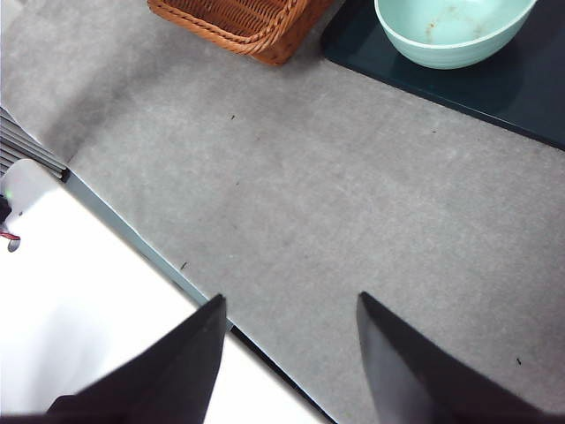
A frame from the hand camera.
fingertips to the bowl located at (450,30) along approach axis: 28.2 cm
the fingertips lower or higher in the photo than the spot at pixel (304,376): Higher
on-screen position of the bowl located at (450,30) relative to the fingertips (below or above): Above
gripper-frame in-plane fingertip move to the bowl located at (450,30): Right by 14.2 cm, then up by 9.3 cm
